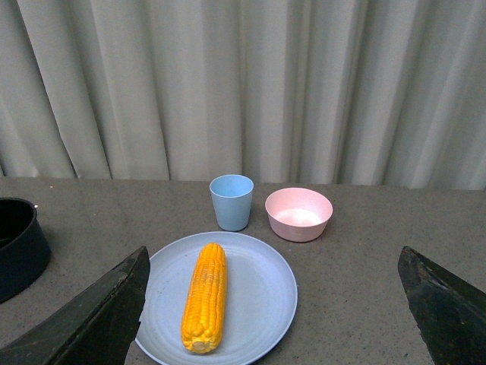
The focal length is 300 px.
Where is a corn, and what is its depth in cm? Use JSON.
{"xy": [201, 325], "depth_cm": 33.6}
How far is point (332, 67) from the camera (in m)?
0.585
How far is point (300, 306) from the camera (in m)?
0.416
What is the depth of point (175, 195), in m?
0.665
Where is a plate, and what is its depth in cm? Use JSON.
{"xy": [262, 285], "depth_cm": 43.9}
